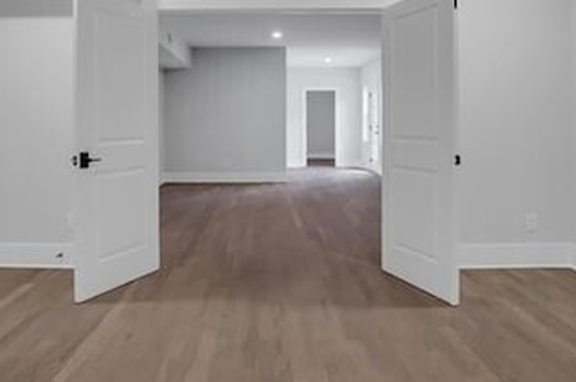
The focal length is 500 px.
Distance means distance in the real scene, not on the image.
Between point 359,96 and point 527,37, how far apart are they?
9.47 m

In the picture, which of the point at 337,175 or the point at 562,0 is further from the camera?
the point at 337,175

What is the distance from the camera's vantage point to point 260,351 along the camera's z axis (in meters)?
2.65

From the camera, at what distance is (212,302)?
334 cm

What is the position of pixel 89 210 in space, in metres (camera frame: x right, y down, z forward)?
(-1.32, 0.12, 3.28)

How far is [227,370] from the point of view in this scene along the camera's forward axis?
2452mm

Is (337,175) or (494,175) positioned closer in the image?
(494,175)

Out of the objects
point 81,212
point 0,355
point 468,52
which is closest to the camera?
point 0,355

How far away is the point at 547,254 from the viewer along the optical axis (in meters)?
4.17

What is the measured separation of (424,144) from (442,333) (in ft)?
4.10

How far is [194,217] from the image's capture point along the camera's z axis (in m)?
6.32

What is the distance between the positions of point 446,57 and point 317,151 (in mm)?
13505

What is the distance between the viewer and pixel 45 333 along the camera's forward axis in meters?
2.82

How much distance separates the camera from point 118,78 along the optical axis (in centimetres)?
345

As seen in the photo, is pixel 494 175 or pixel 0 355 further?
pixel 494 175

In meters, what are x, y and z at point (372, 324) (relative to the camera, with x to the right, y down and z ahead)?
(0.48, 0.75, 3.03)

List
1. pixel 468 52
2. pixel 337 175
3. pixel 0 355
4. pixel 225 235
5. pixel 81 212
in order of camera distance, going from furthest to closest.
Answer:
pixel 337 175 > pixel 225 235 > pixel 468 52 > pixel 81 212 > pixel 0 355

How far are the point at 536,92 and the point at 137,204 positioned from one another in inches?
127

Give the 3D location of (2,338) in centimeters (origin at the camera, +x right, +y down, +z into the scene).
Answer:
(-155, 79, 274)

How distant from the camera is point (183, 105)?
32.1 ft

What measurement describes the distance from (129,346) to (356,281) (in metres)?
1.74

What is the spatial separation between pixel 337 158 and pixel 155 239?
10.1 m

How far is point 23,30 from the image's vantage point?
3.74 meters
